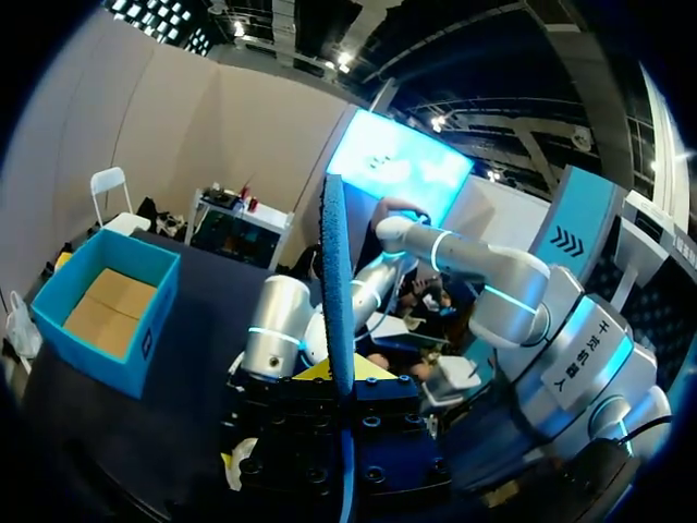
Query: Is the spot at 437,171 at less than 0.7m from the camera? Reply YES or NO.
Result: NO
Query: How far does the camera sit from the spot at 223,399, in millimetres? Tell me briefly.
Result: The estimated depth of the spot at 223,399 from the camera is 394mm.
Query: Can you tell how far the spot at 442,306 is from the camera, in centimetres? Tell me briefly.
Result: Measured from the camera, the spot at 442,306 is 217.8cm away.
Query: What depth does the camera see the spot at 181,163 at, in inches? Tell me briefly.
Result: The spot at 181,163 is at a depth of 65.8in.
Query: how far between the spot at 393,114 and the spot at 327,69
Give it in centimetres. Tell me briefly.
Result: The spot at 393,114 and the spot at 327,69 sit about 244.3cm from each other.
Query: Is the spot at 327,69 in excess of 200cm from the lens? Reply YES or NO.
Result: YES
